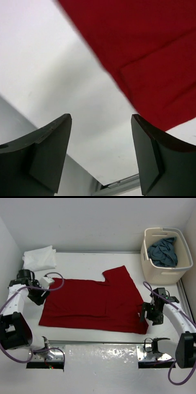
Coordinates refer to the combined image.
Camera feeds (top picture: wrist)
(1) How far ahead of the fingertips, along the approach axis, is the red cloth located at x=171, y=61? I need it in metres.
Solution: 0.094m
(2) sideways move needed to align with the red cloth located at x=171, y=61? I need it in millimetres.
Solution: 92mm right
